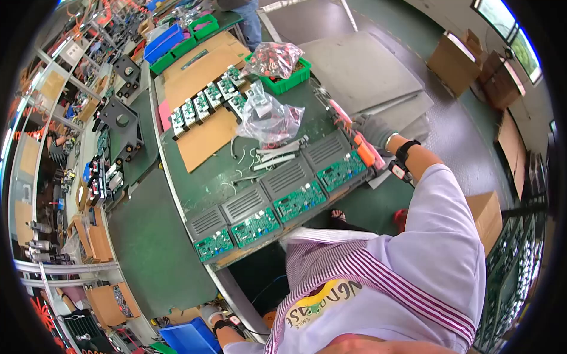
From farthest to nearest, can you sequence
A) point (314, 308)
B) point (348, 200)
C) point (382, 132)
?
point (348, 200) > point (382, 132) > point (314, 308)

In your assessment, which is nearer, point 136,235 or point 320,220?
point 136,235

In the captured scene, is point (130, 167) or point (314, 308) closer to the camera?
point (314, 308)

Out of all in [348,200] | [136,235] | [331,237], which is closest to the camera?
[331,237]

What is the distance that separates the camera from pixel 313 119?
24.28 inches

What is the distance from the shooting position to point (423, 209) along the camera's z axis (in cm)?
21.8

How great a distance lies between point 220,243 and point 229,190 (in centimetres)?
18.3

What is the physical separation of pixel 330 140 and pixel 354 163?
113 mm

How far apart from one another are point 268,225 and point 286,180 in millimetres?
144

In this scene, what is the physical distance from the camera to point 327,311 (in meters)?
0.200

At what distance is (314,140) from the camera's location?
59.8 cm

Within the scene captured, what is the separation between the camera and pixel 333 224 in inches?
47.83

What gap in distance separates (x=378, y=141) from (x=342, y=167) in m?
0.135

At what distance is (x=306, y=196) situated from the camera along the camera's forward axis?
0.514 metres

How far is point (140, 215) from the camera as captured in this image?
0.613m

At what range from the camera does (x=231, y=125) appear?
0.651 metres

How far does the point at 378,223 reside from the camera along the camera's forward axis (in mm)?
1225

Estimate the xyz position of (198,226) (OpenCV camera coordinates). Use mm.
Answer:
(-285, 168, 557)

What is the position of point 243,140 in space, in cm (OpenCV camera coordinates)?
(-14.1, -13.0, 63.7)

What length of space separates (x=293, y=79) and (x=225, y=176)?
1.420 feet

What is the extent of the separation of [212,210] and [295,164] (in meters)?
0.306

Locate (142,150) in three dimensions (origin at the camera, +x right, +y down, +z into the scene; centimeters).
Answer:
(-68.6, -12.9, 69.0)
